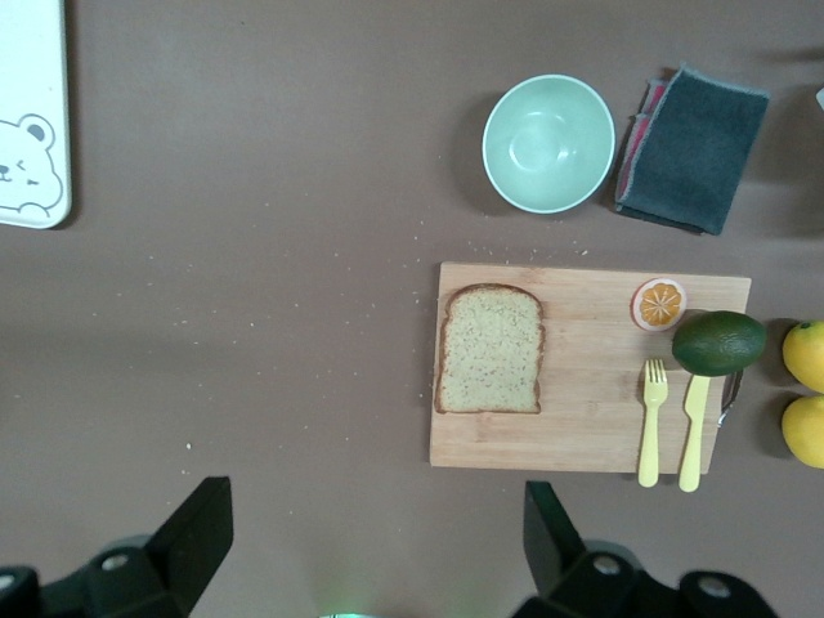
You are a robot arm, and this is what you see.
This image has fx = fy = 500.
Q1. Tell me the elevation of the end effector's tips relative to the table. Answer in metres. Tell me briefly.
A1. I'd estimate 0.380 m.

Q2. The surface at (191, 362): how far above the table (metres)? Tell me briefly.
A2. Its height is 0.000 m.

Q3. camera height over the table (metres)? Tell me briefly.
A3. It's 0.523 m up.

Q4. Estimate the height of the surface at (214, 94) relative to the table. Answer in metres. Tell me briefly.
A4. It's 0.000 m up.

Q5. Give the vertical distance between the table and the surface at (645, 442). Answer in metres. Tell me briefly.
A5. Its height is 0.016 m.

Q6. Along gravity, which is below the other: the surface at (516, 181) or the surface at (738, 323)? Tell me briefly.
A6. The surface at (516, 181) is lower.

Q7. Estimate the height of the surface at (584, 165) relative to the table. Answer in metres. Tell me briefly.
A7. Its height is 0.034 m.

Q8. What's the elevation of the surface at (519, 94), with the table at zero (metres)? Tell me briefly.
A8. Its height is 0.040 m.

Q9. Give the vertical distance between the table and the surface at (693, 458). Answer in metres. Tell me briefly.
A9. Its height is 0.017 m.

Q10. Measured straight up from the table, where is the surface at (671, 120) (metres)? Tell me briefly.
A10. It's 0.015 m up.

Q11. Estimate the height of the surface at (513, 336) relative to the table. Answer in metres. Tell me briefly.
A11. Its height is 0.028 m.

